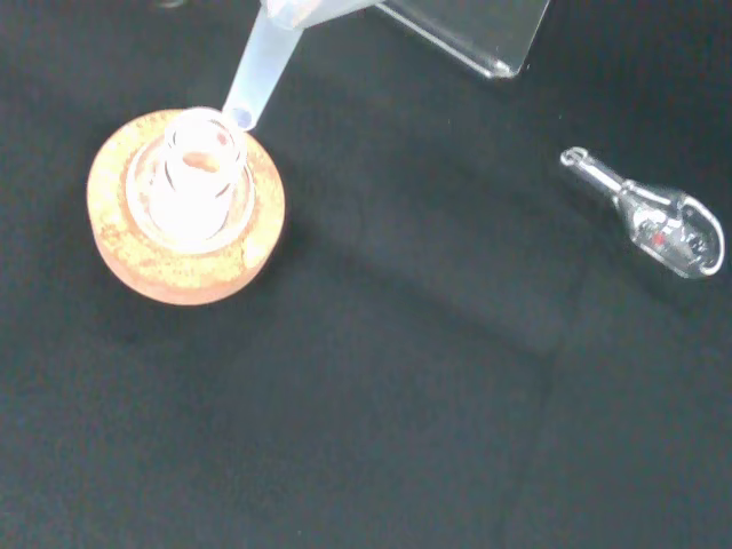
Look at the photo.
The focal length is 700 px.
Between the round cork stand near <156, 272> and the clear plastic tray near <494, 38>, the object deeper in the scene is the clear plastic tray.
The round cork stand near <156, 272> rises 0.030m from the table.
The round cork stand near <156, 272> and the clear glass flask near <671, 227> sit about 0.275m from each other.
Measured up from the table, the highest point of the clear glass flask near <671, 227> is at 0.025m.
